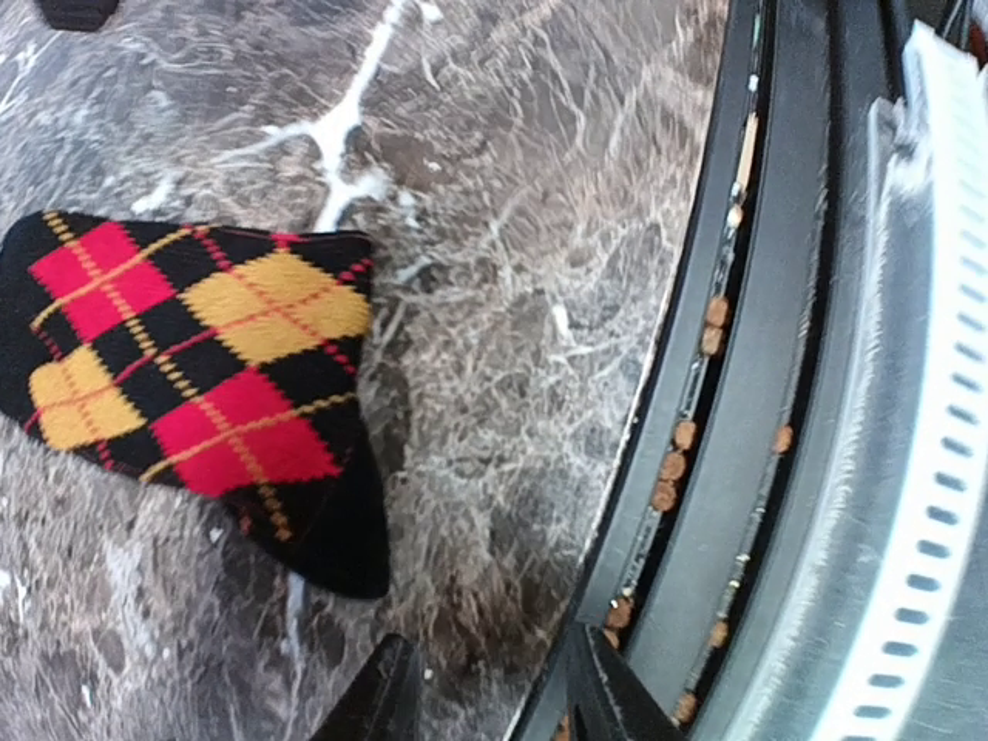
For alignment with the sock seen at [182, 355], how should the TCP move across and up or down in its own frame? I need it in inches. left by 3.3 / up by 1.4
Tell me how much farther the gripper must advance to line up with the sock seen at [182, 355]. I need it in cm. 5.8
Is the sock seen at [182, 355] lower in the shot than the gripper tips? no
